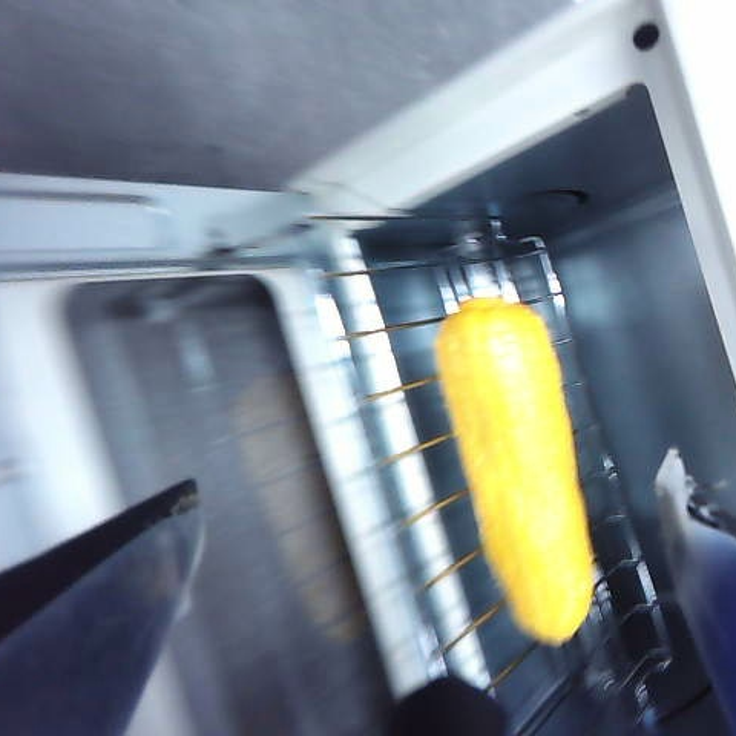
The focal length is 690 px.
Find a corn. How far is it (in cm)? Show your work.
Pixel: (497, 361)
Edge pixels: (470, 483), (574, 456)
Apparent size = sqrt((574 - 470)^2 + (483 - 456)^2) = 107 px
True size: about 4.2 cm
Distance = focal length * true size / apparent size = 690 * 4.2 / 107 = 27.1 cm
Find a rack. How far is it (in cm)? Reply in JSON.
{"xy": [603, 667], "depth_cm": 7.3}
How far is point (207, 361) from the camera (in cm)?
28.0
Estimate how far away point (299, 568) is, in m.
0.094
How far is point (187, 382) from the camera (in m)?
0.271
